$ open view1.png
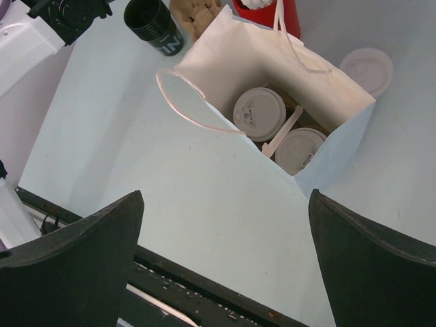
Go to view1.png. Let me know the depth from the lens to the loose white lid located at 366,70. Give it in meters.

0.531m.

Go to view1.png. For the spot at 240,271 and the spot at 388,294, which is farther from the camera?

The spot at 240,271.

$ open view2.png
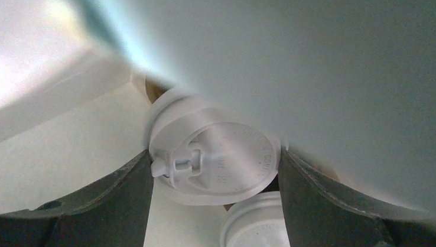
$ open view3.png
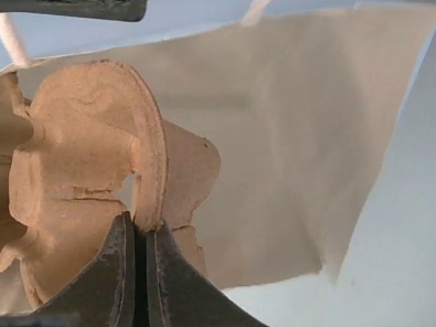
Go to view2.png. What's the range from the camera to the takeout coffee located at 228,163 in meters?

0.136m.

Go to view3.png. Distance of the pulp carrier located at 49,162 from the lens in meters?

0.153m.

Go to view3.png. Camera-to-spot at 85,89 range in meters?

0.149m.

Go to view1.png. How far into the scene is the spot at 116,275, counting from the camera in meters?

0.113m.

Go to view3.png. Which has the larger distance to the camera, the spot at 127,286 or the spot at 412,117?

The spot at 412,117.

